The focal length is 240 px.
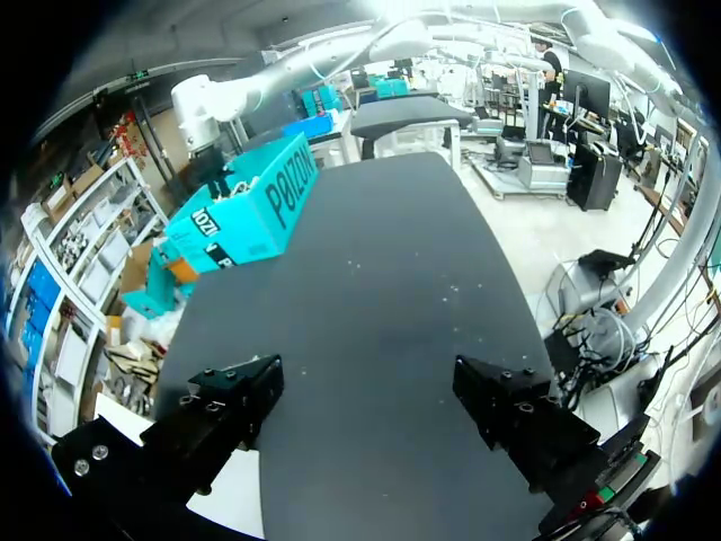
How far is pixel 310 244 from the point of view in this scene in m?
0.472

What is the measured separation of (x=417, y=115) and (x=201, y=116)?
1.158m

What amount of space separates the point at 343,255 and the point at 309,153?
422 millimetres

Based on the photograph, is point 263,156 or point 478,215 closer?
point 478,215

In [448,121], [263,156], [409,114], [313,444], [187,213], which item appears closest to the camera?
[313,444]

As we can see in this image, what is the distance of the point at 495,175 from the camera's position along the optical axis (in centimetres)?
172.1

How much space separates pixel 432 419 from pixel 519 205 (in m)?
1.851

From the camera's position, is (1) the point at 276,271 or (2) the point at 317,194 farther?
(2) the point at 317,194

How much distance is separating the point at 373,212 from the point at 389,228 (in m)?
0.072

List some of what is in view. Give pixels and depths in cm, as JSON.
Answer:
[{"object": "box", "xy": [254, 202], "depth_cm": 37.4}]

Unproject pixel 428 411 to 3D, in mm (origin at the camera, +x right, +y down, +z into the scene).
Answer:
(68, 150, 229)

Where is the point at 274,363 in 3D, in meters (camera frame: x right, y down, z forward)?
(-0.043, 0.040, 0.098)

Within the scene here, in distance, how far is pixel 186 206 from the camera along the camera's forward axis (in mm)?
475

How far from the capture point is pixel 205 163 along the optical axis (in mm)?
436

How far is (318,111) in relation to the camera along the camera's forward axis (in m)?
1.564

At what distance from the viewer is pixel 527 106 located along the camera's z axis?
1296 millimetres

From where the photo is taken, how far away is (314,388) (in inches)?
10.86

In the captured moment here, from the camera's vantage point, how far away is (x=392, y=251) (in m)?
0.405
